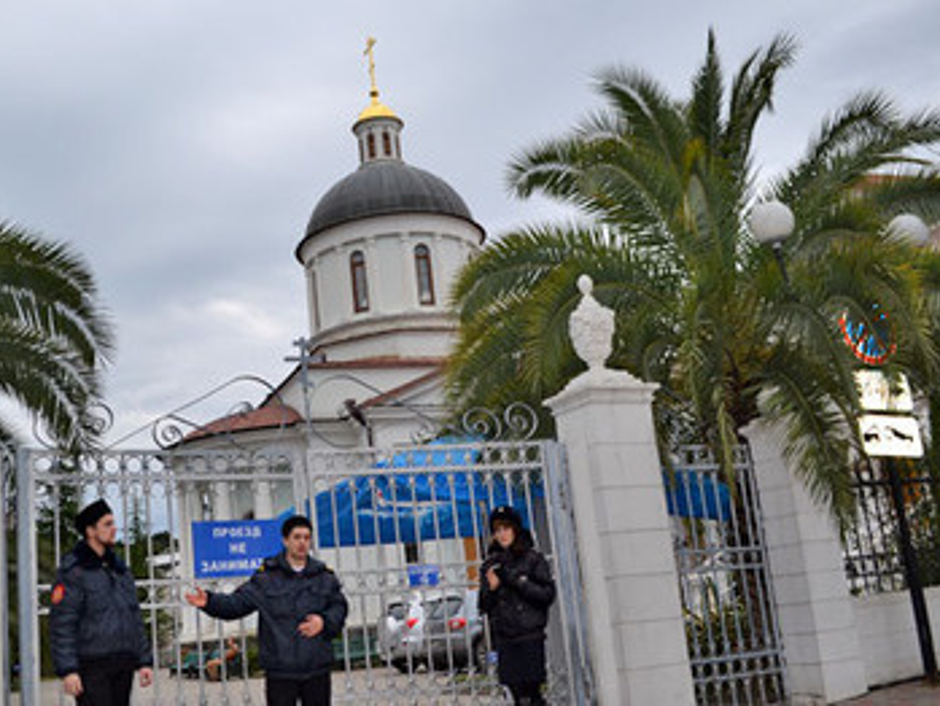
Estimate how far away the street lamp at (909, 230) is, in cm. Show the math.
Edge pixels: (887, 229), (929, 229)
Actual size ≈ 38.1 cm
Size in the image = 929 - 887 = 42 px
Focal length ≈ 1100 px
Distance from the camera = focal length * actual size / size in the image = 1100 * 38.1 / 42 = 997.9 cm
